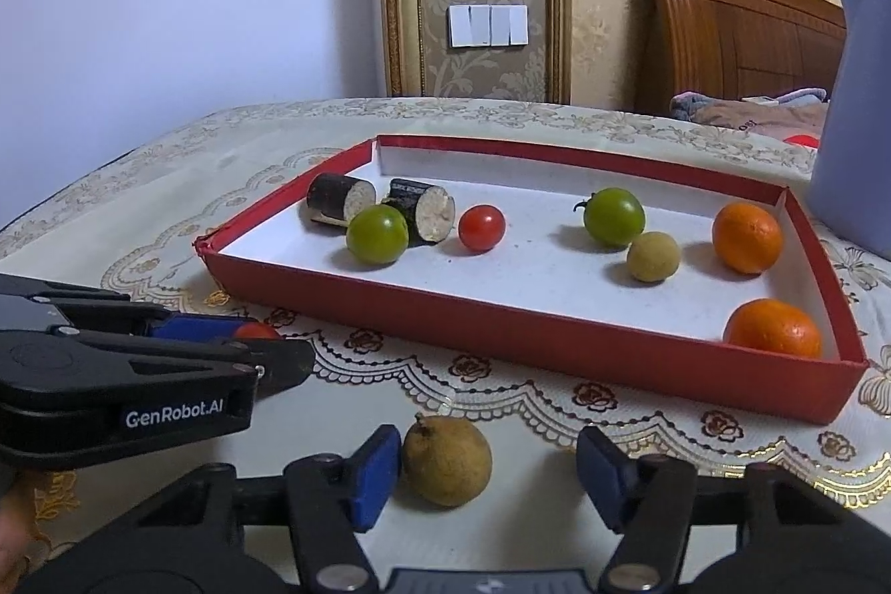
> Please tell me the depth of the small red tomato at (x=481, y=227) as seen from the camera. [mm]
276
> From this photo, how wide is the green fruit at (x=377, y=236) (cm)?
3
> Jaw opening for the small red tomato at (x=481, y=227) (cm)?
3
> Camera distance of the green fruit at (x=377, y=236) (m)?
0.26
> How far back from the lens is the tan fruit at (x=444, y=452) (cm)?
15
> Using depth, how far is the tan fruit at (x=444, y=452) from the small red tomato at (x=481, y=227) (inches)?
6
